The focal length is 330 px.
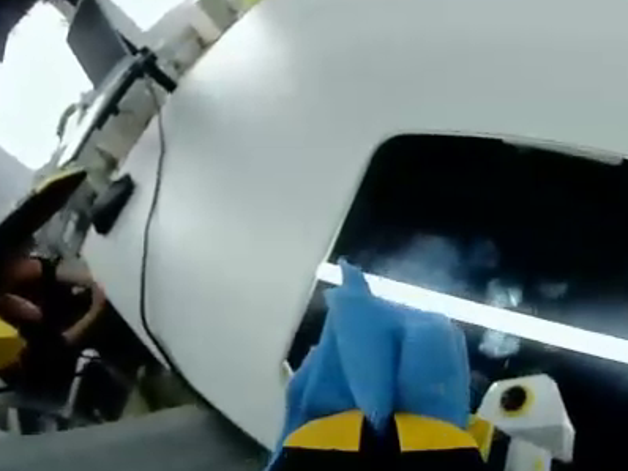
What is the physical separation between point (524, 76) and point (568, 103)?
0.125 feet

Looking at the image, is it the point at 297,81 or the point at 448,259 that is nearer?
the point at 448,259

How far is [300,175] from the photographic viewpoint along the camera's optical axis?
225mm

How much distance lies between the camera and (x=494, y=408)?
0.323 feet

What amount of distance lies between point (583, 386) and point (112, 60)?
34.76 inches

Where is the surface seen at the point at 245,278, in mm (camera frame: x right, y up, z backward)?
(-44, -26, -209)

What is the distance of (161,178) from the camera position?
377 mm

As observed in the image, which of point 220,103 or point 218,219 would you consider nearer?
point 218,219

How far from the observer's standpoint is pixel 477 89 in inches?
7.10

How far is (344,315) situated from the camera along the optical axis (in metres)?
0.121

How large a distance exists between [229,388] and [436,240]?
5.59 inches

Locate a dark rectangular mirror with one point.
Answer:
(583,289)

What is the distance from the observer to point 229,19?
3.250 meters

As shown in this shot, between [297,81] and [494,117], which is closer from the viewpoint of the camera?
[494,117]

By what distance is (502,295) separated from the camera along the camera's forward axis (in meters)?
0.118

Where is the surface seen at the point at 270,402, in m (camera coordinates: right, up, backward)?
(-0.025, -0.086, -0.158)

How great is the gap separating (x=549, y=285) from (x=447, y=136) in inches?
4.01

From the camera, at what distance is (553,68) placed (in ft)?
0.513

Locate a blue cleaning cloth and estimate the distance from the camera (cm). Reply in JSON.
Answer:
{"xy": [377, 352], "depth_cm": 10.9}

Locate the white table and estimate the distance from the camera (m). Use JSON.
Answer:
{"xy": [504, 52], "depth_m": 0.184}
